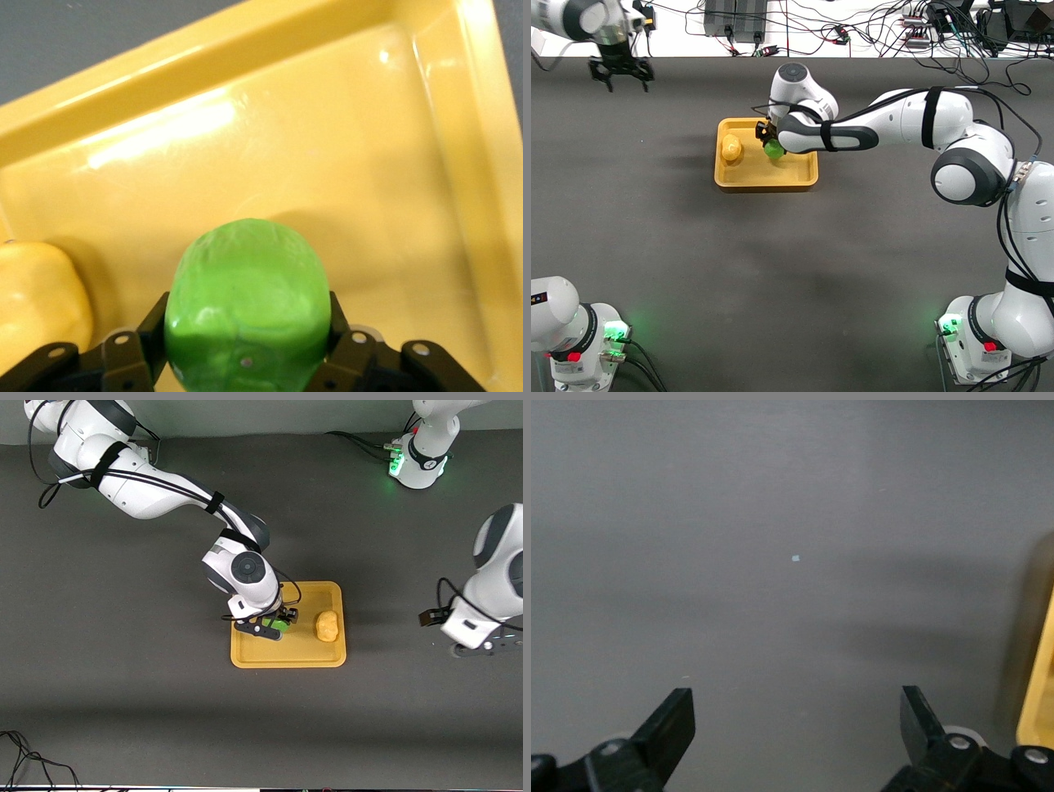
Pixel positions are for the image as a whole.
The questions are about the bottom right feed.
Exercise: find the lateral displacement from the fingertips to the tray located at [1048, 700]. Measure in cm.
right 26.5 cm
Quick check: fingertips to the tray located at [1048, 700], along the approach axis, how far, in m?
0.223 m
